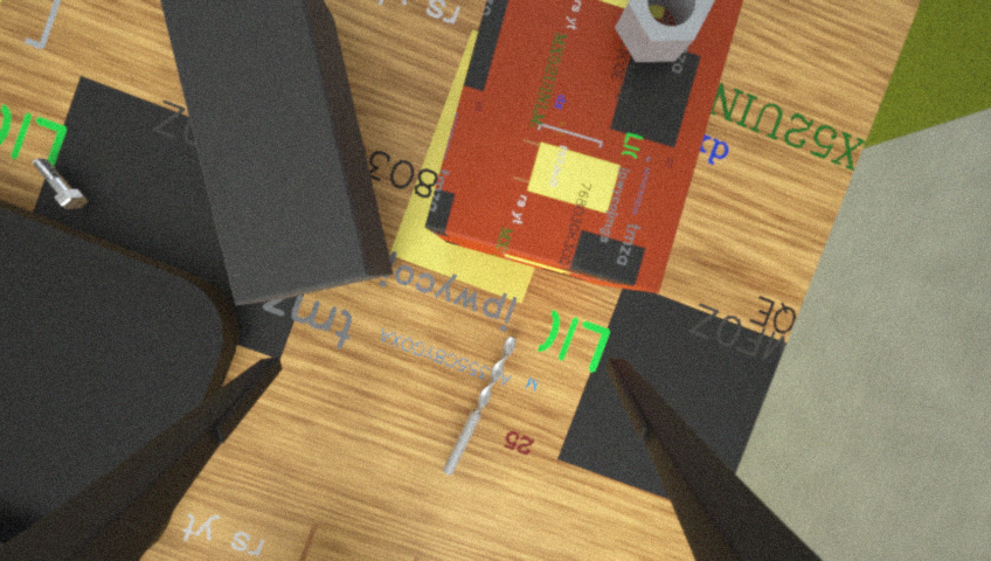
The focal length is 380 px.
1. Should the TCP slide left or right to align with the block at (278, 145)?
Left, judging by the image.
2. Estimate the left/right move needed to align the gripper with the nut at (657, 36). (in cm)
Maybe 5.6 centimetres to the right.
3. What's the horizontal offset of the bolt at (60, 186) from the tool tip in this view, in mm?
Close to 167 millimetres to the left.
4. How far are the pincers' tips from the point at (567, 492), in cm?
The fingertips are 11.1 centimetres from the point at (567, 492).
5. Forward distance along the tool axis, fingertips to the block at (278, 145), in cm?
5.0 centimetres.
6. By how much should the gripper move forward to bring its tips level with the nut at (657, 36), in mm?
20 millimetres from the fingertips.
